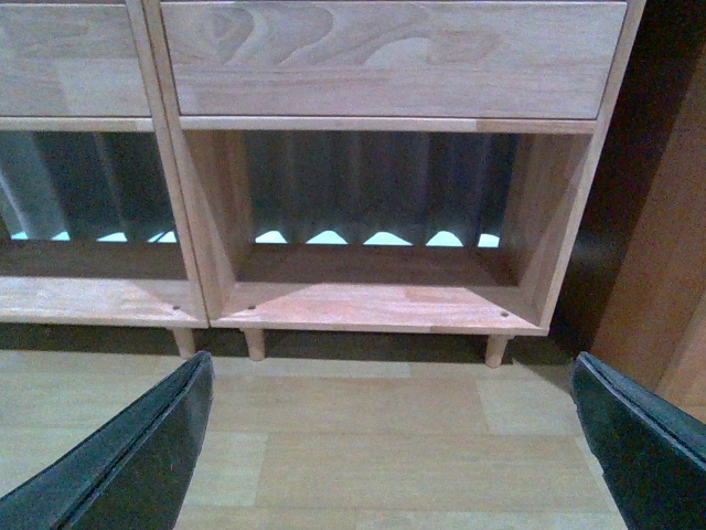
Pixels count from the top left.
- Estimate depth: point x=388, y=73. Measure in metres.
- 0.525 m
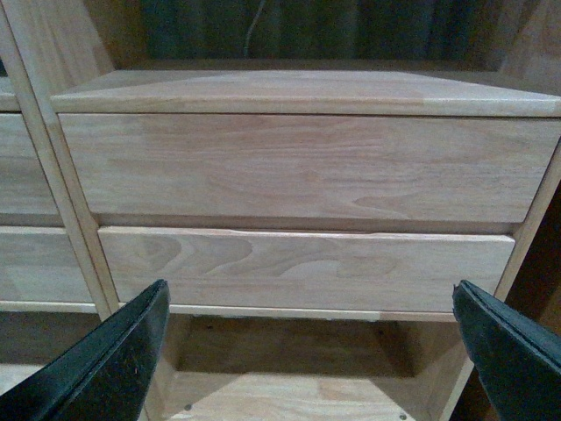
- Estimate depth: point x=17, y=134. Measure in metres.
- 0.413 m
